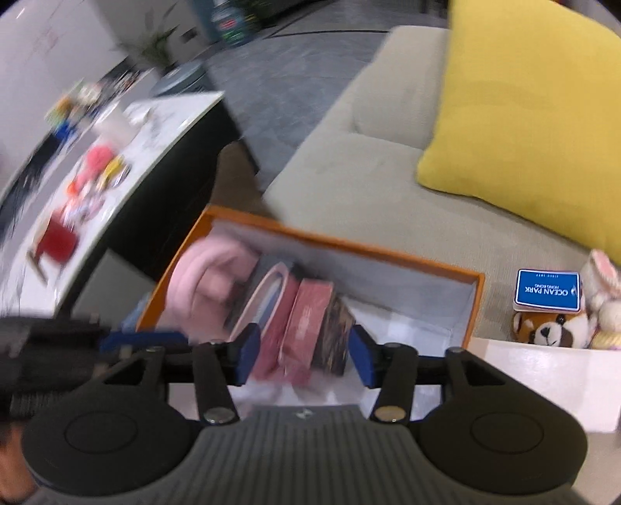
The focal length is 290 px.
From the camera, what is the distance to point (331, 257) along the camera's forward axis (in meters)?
0.20

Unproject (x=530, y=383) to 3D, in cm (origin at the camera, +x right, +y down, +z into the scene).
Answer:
(15.3, 8.5, 14.8)

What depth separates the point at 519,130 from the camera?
0.678ft

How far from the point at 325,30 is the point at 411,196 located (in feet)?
8.10

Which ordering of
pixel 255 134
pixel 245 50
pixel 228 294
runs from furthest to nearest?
1. pixel 245 50
2. pixel 255 134
3. pixel 228 294

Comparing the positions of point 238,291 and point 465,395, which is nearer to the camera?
point 465,395

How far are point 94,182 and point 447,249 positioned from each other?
0.79 meters

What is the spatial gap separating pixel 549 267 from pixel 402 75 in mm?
327

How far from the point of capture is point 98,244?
1.653 ft

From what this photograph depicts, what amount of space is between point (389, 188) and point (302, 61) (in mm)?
1786

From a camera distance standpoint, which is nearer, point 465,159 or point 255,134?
point 465,159

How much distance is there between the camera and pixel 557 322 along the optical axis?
15.7cm

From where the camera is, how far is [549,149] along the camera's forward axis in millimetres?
194

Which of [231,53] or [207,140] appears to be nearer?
[207,140]

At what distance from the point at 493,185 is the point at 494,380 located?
0.26m

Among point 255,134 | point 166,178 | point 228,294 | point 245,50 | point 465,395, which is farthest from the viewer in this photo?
point 245,50

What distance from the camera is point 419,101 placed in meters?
0.34

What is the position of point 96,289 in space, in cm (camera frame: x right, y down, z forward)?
(-49.1, 6.4, 53.2)

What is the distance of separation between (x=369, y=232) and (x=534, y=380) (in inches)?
8.86

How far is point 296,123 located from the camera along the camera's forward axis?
1.22 m

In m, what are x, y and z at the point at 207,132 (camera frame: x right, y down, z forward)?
(-0.263, -0.329, 0.659)

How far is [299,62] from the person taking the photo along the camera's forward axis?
160.8 centimetres

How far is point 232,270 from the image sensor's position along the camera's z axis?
21.3 centimetres
